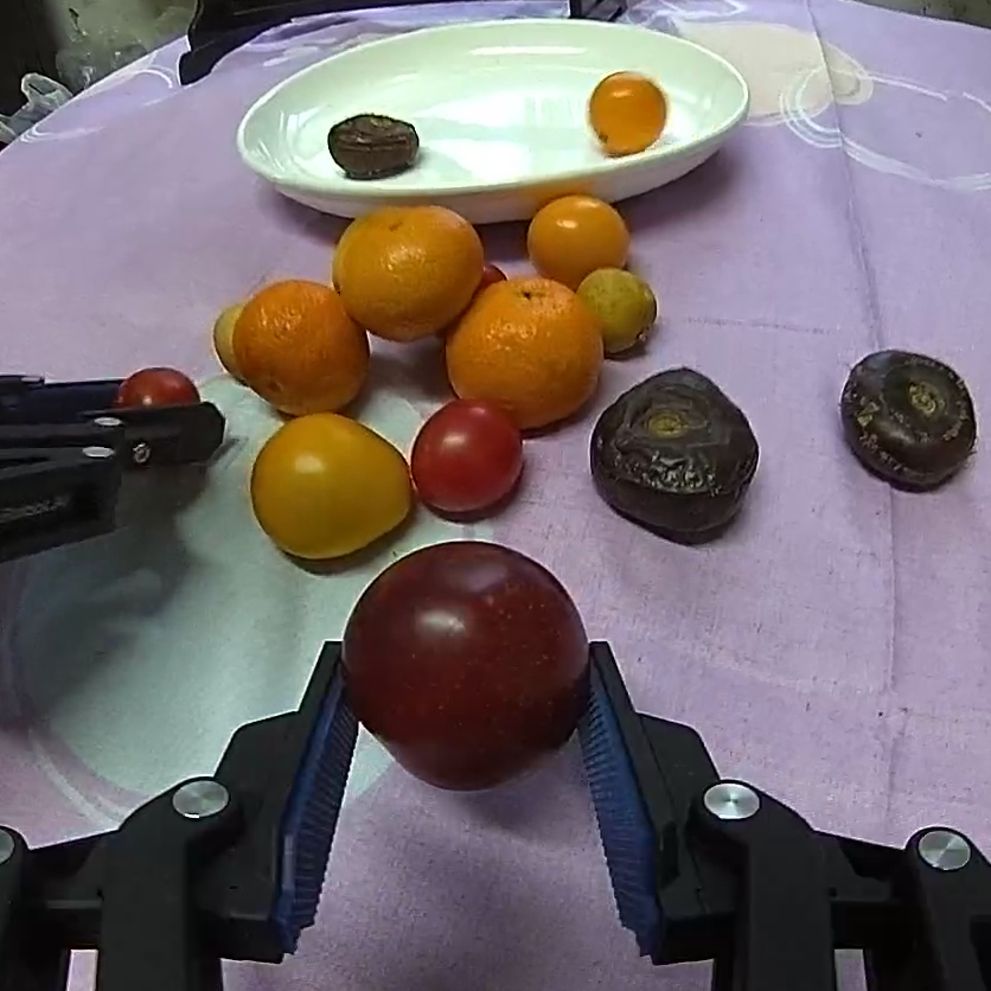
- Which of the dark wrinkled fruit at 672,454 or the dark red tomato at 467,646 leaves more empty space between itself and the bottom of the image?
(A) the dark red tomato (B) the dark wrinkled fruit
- B
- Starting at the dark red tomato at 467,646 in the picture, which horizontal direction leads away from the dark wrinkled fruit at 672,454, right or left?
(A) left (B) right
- A
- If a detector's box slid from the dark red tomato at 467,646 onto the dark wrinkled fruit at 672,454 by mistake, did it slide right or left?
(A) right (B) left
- A
